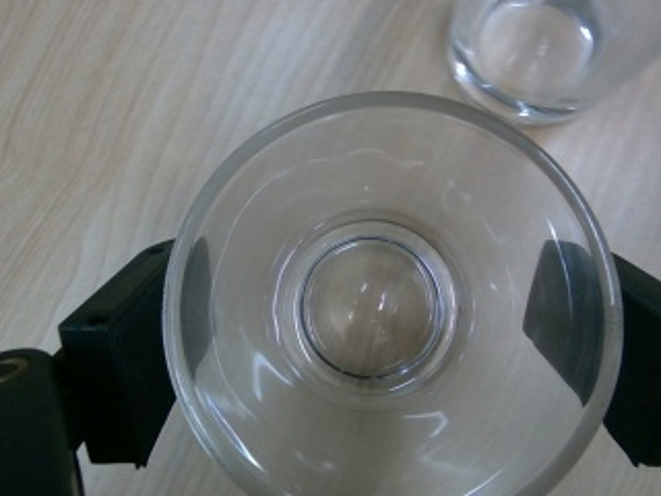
* **estimated depth of pixel [345, 327] (centimeters):** 15.4
* **less depth (pixel [653, 141] vs pixel [622, 420]):** pixel [622, 420]
* **pixel [614, 112] camera depth (centimeters):** 16.6
* **pixel [639, 116] camera range (centimeters):** 16.5
* **dist pixel [637, 172] to pixel [653, 141] (centimeters):** 1.4
* **line length pixel [614, 112] to pixel [345, 327] (centimeters):** 12.7
* **pixel [637, 172] observed depth (centimeters):** 16.2
